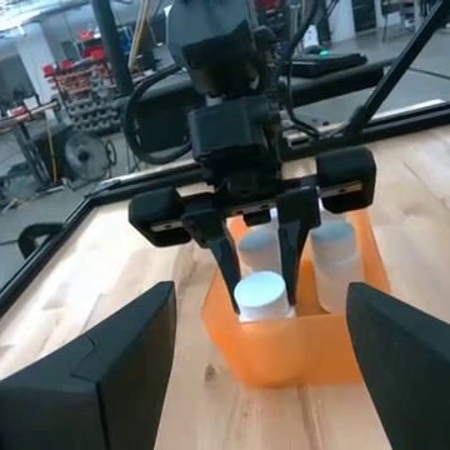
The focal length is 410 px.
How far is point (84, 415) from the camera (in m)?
0.052
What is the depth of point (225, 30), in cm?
27.5
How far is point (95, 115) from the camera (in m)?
3.794
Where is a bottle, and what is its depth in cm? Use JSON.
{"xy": [335, 244], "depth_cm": 32.0}
